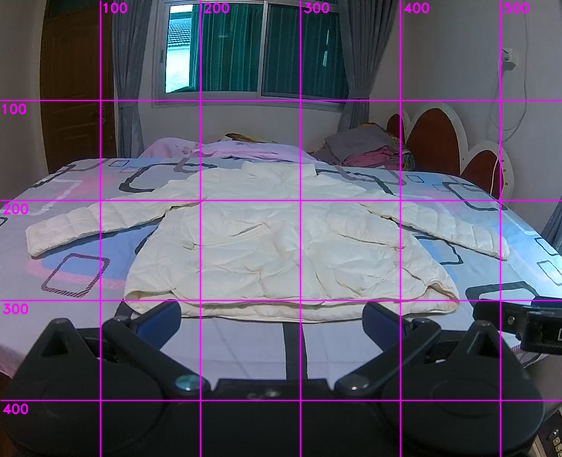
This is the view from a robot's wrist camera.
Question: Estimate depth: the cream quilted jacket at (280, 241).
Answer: The distance between the lens and the cream quilted jacket at (280, 241) is 0.46m.

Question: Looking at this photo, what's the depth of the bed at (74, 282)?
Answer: The bed at (74, 282) lies at roughly 0.35m from the camera.

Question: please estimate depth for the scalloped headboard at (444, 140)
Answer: The scalloped headboard at (444, 140) sits 1.47m from the camera.

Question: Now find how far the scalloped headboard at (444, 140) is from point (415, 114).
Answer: From point (415, 114) to the scalloped headboard at (444, 140) it is 0.39m.

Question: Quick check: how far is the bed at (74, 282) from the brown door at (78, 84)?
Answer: As the crow flies, the bed at (74, 282) to the brown door at (78, 84) is 2.21m.

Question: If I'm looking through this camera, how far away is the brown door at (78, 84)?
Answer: The brown door at (78, 84) has a depth from the camera of 1.60m.

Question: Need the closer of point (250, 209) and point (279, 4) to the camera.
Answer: Checking point (250, 209) against point (279, 4), the one with less depth is point (250, 209).

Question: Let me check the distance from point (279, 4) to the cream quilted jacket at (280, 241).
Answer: The direct distance between point (279, 4) and the cream quilted jacket at (280, 241) works out to 2.17m.

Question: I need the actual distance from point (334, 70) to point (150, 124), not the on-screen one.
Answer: Between point (334, 70) and point (150, 124), the distance is 1.56m.

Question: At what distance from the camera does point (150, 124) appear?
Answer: The distance from the camera to point (150, 124) is 1.94m.

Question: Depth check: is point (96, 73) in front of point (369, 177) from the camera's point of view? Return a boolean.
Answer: False

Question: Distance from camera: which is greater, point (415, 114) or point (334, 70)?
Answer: Of point (415, 114) and point (334, 70), the camera is farther from point (334, 70).

